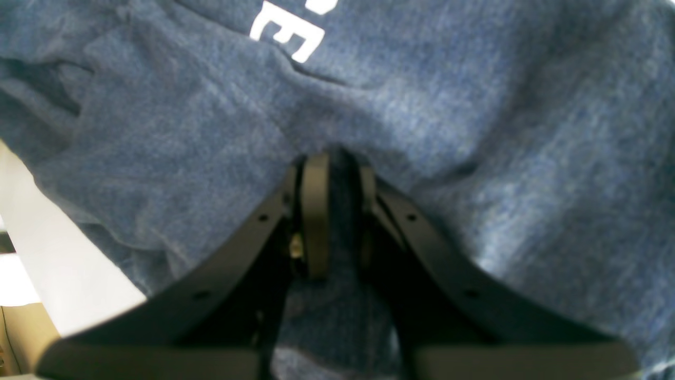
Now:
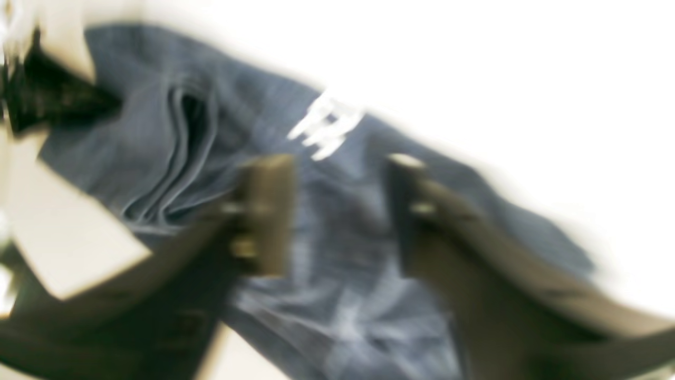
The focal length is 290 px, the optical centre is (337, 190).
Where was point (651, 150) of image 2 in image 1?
out of view
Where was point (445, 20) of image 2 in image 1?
out of view
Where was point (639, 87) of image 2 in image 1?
out of view
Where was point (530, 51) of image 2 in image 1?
out of view
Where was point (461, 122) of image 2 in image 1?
out of view
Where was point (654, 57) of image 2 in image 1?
out of view
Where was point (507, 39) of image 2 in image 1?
out of view
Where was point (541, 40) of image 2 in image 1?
out of view
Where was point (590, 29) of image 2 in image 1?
out of view
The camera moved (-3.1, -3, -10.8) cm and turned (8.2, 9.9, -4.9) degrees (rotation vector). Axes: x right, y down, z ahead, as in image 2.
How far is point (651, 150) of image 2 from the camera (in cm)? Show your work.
Match in image 1: out of view, so can't triangulate
Depth ≈ 18.1 cm
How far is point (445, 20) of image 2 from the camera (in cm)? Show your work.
Match in image 1: out of view, so can't triangulate
Depth ≈ 23.3 cm
